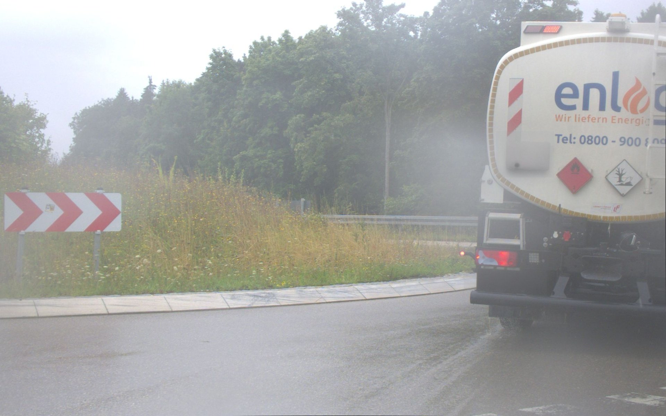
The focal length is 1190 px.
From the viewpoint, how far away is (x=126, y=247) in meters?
15.8

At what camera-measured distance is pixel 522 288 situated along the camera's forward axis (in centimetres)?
1089

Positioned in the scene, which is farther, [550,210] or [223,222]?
[223,222]

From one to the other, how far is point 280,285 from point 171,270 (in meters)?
1.46

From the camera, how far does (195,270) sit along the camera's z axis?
15594 millimetres

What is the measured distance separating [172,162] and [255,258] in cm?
166

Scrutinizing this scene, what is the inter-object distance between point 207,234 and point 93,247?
4.95 ft

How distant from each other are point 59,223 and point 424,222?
6000mm

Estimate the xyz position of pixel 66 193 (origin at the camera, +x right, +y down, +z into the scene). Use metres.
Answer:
(-3.43, -0.13, 15.40)

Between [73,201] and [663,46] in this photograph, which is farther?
[73,201]

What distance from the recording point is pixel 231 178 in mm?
15709

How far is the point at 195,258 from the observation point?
51.2 ft

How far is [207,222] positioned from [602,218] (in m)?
6.41

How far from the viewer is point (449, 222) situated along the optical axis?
36.2 feet

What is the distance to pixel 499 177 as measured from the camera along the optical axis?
1116 cm

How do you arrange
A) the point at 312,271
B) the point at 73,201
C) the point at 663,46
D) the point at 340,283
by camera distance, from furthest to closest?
the point at 312,271
the point at 340,283
the point at 73,201
the point at 663,46

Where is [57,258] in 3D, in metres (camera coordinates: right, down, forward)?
(-3.57, 0.71, 15.51)

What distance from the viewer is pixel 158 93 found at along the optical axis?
15514mm

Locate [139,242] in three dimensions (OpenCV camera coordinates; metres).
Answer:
(-2.51, 0.50, 15.56)

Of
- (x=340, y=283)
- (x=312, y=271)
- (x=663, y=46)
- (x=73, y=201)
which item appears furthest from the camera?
(x=312, y=271)

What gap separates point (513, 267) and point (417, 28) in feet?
7.76

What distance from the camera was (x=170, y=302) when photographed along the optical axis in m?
15.5
